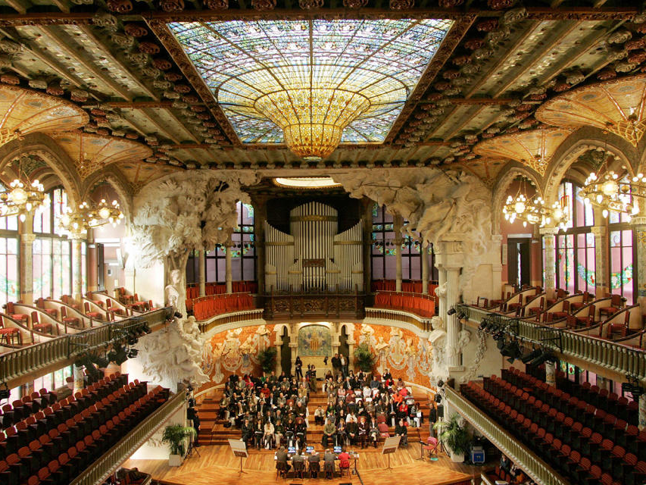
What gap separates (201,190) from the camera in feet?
66.1

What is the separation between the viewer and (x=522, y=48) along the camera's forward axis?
8.94 metres

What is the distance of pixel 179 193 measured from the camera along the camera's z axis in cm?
1977

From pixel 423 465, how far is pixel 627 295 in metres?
8.67

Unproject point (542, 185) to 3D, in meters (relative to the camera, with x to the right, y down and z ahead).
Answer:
(6.81, -1.77, 16.45)

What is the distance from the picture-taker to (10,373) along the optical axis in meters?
9.92

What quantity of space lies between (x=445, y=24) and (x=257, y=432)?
15404mm

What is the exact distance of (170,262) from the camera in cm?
1995

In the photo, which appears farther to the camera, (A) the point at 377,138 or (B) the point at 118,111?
(A) the point at 377,138

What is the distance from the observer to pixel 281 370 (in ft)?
89.5

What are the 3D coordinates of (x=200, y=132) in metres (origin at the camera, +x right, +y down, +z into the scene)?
(-3.33, -2.97, 14.30)

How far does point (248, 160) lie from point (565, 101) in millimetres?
11134

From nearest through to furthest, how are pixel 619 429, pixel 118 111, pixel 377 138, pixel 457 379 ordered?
pixel 619 429, pixel 118 111, pixel 377 138, pixel 457 379

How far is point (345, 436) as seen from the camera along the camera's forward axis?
1867 centimetres

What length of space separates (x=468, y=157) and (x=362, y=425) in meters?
10.2

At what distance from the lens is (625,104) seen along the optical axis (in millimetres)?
10896

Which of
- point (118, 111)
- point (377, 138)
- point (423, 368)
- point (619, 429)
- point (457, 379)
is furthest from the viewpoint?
point (423, 368)

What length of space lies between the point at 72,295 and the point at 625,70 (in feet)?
53.4

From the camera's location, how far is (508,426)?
13686 mm

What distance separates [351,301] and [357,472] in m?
9.93

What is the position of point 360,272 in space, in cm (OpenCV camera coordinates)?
(181, 146, 2582)

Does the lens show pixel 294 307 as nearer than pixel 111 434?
No

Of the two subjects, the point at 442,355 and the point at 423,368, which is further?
the point at 423,368
